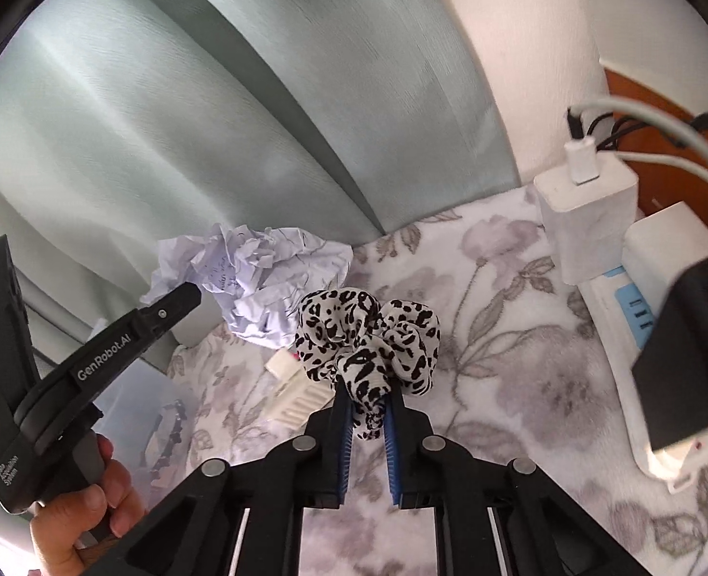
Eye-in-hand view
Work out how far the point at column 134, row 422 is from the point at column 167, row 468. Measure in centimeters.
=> about 6.5 cm
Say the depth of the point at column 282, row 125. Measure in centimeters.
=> about 14.2 cm
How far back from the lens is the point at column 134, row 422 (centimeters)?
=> about 22.8 cm
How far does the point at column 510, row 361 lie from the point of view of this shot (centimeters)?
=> about 15.0 cm
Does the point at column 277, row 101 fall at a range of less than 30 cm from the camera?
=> yes
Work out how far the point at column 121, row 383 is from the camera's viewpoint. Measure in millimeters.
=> about 232 mm
